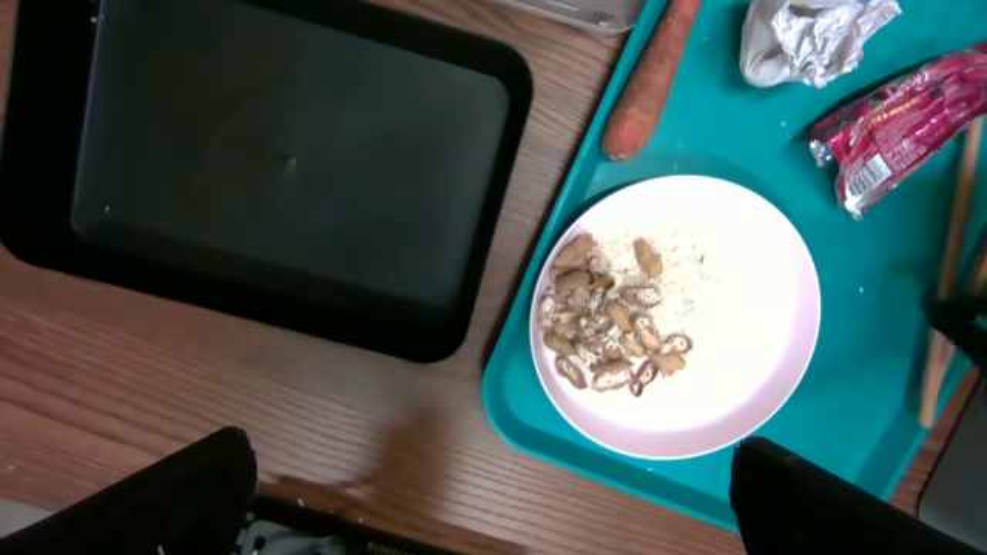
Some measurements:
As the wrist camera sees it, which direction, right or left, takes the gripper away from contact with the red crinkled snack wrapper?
Left
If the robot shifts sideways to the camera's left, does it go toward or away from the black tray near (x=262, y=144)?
Toward
